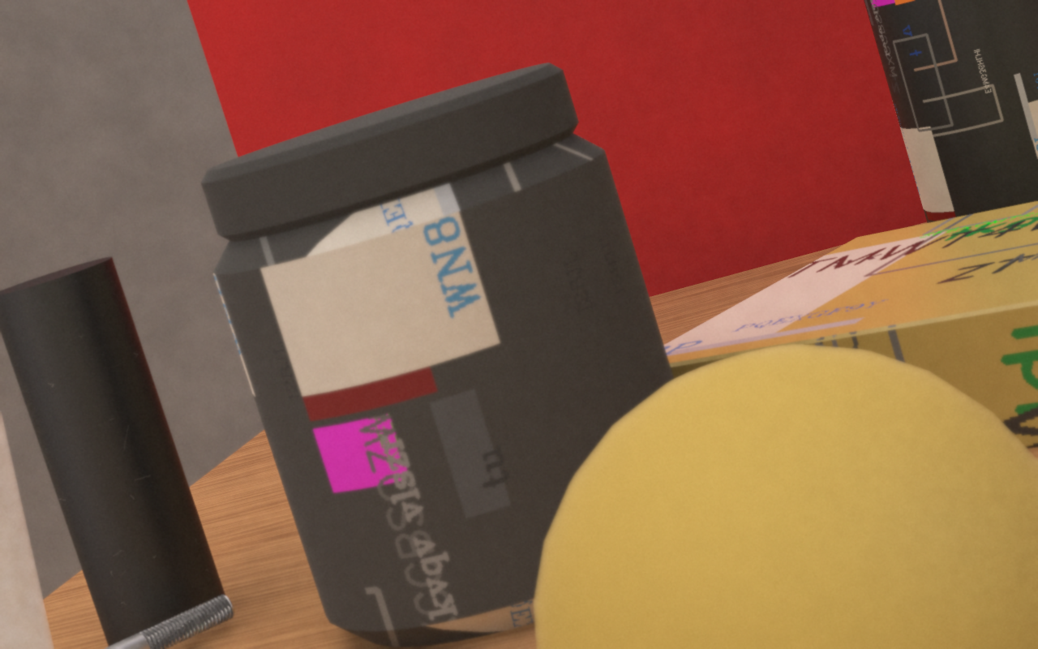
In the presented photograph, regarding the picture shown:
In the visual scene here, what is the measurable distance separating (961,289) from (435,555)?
0.129 m

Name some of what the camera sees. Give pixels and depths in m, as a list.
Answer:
- jar [435, 343]: 0.441 m

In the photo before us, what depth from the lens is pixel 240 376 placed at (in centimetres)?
291.8

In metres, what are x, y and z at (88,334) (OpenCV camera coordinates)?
(-0.097, 0.002, 0.528)

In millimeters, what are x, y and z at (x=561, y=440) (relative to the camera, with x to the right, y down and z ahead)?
(8, 22, 448)

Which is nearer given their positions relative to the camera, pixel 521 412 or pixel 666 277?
pixel 521 412

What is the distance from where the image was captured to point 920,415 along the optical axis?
0.874ft

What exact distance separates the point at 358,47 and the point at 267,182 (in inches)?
16.63

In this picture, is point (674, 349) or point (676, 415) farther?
point (674, 349)

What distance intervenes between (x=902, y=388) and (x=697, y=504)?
0.029m

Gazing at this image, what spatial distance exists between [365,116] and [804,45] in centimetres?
35.6

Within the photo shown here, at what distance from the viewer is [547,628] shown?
275mm

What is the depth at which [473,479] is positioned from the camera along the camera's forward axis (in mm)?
445

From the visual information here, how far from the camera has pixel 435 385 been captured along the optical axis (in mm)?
442

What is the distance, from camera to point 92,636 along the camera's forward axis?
565 millimetres

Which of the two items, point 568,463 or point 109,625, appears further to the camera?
point 109,625

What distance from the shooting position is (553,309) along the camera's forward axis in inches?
17.61

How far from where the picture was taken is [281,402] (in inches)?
18.09
